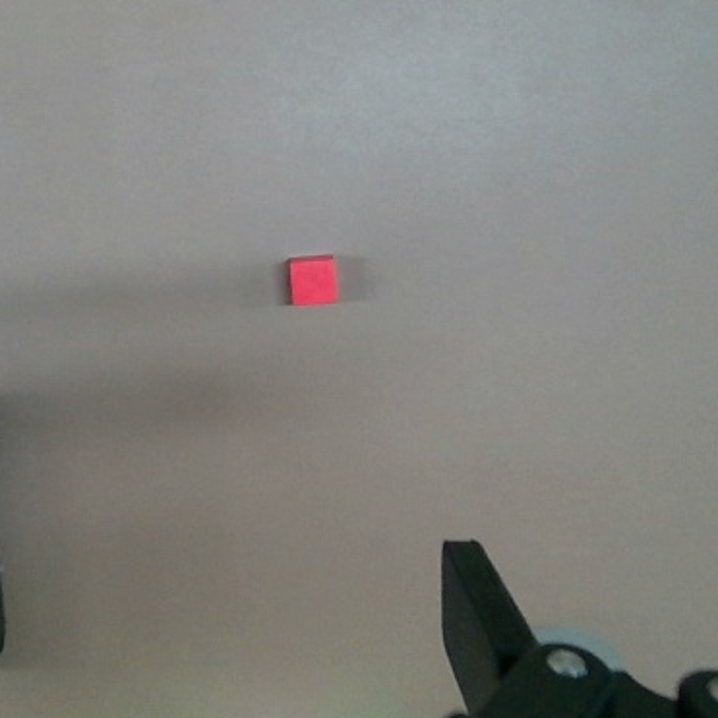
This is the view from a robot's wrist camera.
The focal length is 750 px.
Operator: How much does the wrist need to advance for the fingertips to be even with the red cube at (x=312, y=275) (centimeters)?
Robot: about 43.4 centimeters
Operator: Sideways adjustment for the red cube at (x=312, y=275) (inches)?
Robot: 1.8 inches to the right
